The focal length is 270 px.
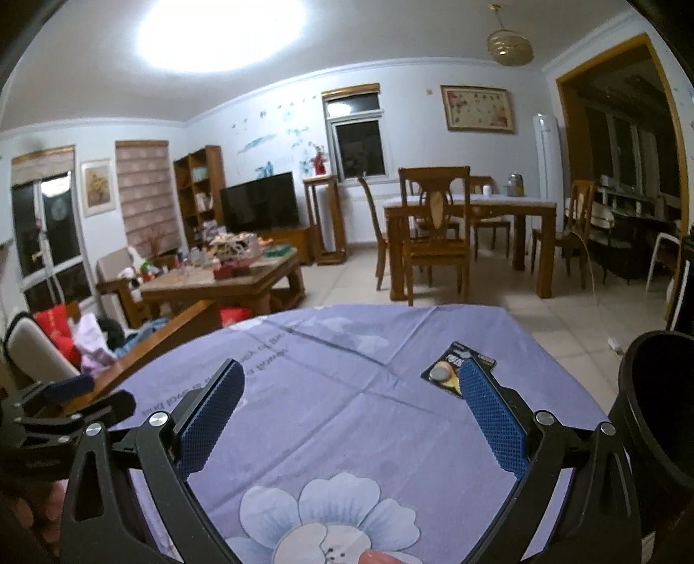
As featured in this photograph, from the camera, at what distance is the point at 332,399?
0.237 meters

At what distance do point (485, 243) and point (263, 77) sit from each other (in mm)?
3779

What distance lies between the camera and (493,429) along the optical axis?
0.074 metres

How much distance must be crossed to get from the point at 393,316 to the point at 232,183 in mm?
4069

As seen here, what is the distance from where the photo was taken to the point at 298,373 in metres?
0.279

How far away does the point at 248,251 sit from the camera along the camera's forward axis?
2.013m

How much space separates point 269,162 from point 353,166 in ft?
3.977

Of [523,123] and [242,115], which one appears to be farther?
[242,115]

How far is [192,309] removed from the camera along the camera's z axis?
937 mm

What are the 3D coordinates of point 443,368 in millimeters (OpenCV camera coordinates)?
(96, 79, 252)

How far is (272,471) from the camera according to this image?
0.540 ft

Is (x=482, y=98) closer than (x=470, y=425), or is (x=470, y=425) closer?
(x=470, y=425)

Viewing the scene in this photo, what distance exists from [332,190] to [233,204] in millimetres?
1463

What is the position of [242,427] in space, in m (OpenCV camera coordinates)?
(-0.096, 0.124, 0.207)

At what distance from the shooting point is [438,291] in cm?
213.6

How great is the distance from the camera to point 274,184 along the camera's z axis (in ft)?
10.477

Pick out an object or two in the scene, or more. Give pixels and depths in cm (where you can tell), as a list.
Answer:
- pack [447, 373]: 24.5 cm
- black bin [659, 417]

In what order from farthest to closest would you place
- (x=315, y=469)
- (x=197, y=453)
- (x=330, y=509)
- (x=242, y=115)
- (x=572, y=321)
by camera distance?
(x=242, y=115) → (x=572, y=321) → (x=315, y=469) → (x=330, y=509) → (x=197, y=453)
